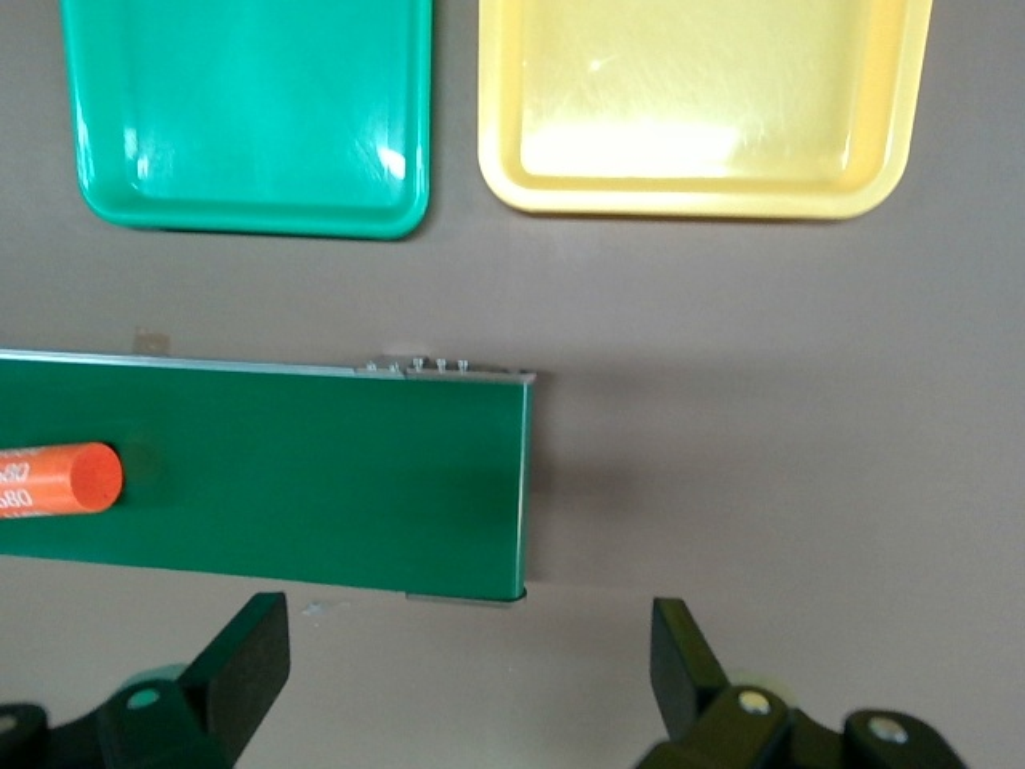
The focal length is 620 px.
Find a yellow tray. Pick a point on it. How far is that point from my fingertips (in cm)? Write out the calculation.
Where the fingertips would meet: at (476, 613), depth ≈ 16.4 cm
Yellow tray: at (660, 108), depth ≈ 40.7 cm
Forward = object depth - fingertip depth = 40.7 - 16.4 = 24.3 cm
Right of the fingertips ≈ 10.6 cm
Down from the fingertips ≈ -24.4 cm
Distance = √(forward² + right² + down²) = √(24.3² + 10.6² + (-24.4)²) = 36.0 cm
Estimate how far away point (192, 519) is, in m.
0.430
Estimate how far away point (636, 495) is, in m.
0.466
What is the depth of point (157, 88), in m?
0.438
